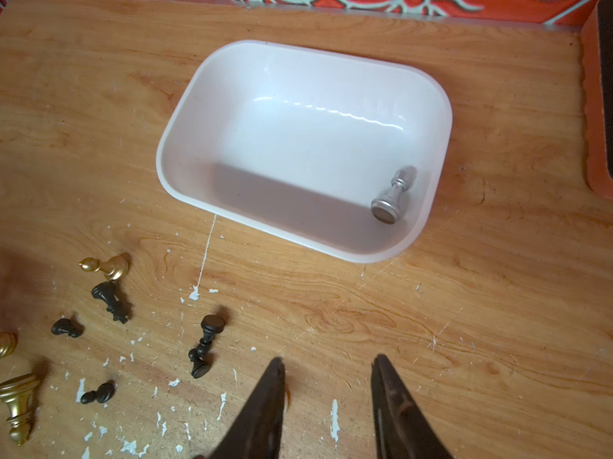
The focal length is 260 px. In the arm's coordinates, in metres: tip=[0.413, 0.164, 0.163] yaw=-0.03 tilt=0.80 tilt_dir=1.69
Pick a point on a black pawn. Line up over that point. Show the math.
Black pawn: at (63, 327)
Going straight down, the gripper lands at: (355, 339)
Offset right in the picture ≈ -0.304 m
Offset up in the picture ≈ 0.005 m
Picture right, in the arm's axes = (cos(yaw), sin(yaw)) = (cos(-0.03), sin(-0.03)) = (1.000, -0.030)
Picture up, in the arm's axes = (-sin(yaw), cos(yaw)) = (0.030, 1.000)
Move = offset right × picture right + offset up × picture up = -0.304 × (1.000, -0.030) + 0.005 × (0.030, 1.000) = (-0.304, 0.014) m
Target = tip + move = (0.413, 0.164) + (-0.304, 0.014) = (0.109, 0.178) m
Length of the move = √((-0.304)² + 0.014²) = 0.304 m
Already lined up (within 0.02 m)? 0.304 ≥ 0.02, so no
